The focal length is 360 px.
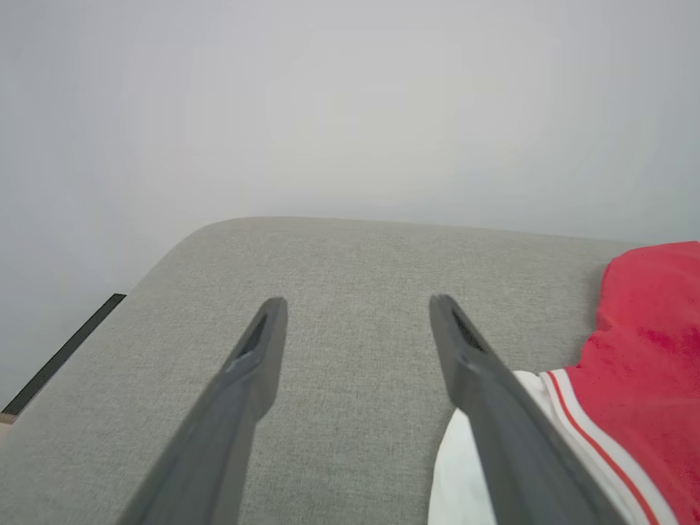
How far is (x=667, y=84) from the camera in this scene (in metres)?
0.45

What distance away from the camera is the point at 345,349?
0.921 feet

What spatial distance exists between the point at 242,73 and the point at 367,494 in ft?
1.75

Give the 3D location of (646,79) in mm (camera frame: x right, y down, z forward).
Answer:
(398, -247, 447)

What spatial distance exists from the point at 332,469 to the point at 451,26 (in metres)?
0.50

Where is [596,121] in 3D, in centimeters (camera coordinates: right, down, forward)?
(35.2, -20.1, 48.6)

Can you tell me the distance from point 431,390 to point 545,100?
1.465 feet

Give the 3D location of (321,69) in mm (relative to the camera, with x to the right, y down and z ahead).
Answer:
(-40, -271, 495)

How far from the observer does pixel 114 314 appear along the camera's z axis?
0.34 meters

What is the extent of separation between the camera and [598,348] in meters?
0.25

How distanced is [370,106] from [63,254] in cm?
67.8

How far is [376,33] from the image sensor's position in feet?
1.50

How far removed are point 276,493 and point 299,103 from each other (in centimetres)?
48.9

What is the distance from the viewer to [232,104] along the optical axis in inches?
21.32

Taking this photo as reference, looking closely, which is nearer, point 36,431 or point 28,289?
point 36,431

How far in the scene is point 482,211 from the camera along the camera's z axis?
58.8 cm

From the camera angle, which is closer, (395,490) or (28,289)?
(395,490)

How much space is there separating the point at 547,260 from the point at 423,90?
0.944 ft

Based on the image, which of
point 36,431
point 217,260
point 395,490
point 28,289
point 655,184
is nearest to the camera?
point 395,490

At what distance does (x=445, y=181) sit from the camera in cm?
56.6

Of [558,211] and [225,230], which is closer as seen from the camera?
[225,230]

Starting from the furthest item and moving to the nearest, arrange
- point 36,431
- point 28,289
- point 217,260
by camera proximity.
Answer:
point 28,289
point 217,260
point 36,431

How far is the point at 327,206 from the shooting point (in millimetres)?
622
